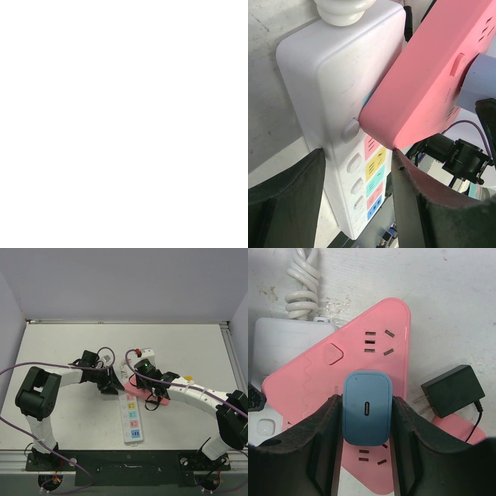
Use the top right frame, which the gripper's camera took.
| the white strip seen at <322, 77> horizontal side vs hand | Left. |
